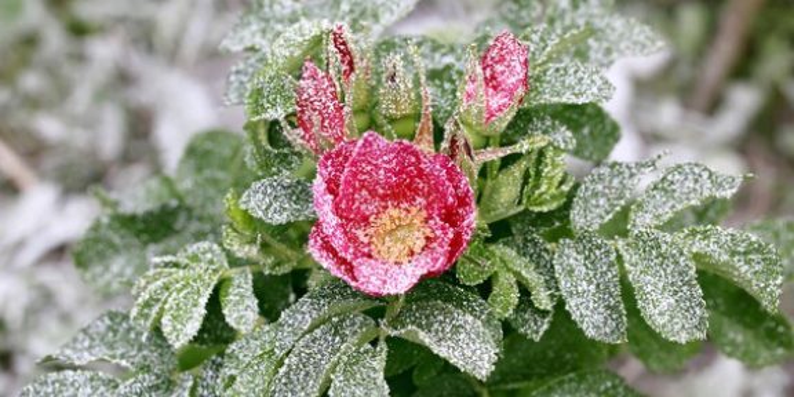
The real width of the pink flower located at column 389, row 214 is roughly 52 mm.
